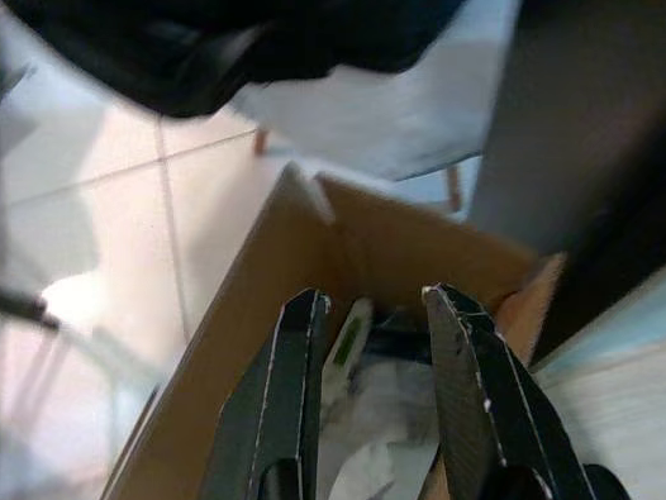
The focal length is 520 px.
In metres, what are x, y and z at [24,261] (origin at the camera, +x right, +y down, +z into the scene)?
(-0.554, 0.020, 0.939)

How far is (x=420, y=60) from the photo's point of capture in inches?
17.08

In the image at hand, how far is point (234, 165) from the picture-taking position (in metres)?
0.929

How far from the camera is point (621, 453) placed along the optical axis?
67.7cm

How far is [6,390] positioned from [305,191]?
2.291 ft

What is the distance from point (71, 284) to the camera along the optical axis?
0.904 m

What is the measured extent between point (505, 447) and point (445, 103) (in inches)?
20.06

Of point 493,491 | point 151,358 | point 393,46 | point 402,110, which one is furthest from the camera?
point 151,358

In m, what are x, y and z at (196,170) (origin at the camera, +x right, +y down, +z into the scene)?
(-0.245, -0.145, 0.941)

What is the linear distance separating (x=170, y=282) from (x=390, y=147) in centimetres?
45.4

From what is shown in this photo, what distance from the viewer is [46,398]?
2.728ft

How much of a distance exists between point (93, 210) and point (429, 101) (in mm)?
688

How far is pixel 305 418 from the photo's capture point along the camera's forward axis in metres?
0.073

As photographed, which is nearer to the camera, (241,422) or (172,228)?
(241,422)

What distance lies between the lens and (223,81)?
40.4 centimetres

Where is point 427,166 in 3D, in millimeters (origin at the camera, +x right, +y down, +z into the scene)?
(120, -107, 662)

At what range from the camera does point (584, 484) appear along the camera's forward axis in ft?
0.206

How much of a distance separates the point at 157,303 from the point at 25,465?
0.309 m

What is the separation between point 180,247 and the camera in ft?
2.924

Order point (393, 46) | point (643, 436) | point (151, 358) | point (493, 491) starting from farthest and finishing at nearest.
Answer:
point (151, 358) > point (643, 436) > point (393, 46) > point (493, 491)

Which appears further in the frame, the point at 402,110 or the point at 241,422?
the point at 402,110

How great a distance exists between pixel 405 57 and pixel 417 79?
80 mm

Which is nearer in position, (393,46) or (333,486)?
(393,46)
